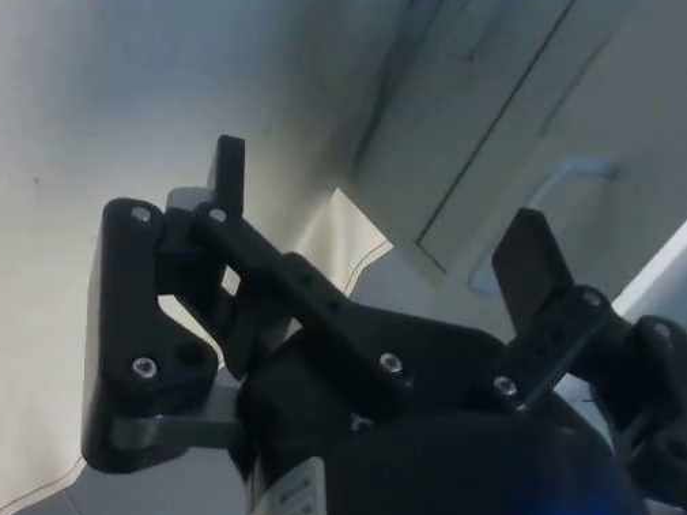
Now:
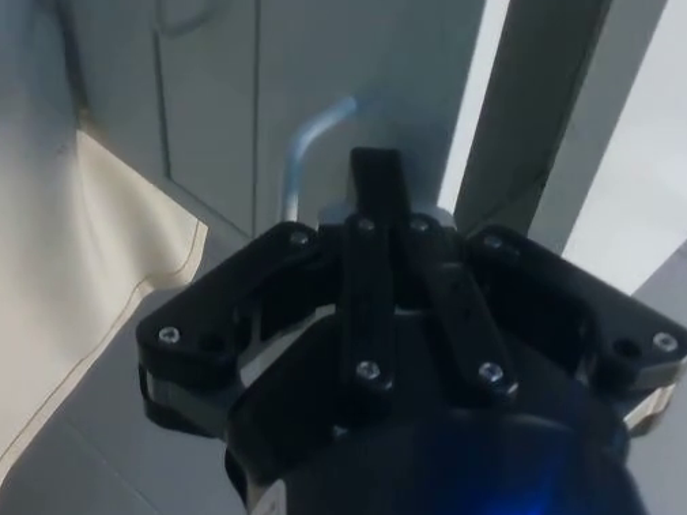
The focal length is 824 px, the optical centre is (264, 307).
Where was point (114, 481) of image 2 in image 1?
[61, 501]
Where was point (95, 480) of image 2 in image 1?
hidden
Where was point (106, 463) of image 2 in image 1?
hidden
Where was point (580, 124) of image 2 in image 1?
out of view
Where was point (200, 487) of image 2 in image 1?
out of view
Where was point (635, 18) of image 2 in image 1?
out of view
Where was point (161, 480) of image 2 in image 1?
[111, 513]
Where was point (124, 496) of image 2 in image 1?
out of view
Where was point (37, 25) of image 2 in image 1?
[372, 82]
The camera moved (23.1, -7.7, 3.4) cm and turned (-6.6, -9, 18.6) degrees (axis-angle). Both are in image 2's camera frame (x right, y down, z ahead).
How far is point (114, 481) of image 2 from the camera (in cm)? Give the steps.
In image 1: (61, 501)
Lens distortion: small
With the camera's turn undone = (61, 501) rotated by (6.6, 9, -18.6) degrees = (249, 433)
Parallax in x = 249 - 114 = 135 px
Pixels from centre = 249 - 264 = -15 px
Depth = (focal length * move right - pixels from centre * move ahead) / parallax = (824 * 23.1 - (-15) * 3.4) / 135 = (19034.4 - (-51)) / 135 = 19085.4 / 135 = 141.4 cm
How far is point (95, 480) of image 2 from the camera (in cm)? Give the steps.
In image 1: hidden, so can't triangulate
Depth ≈ 142.1 cm
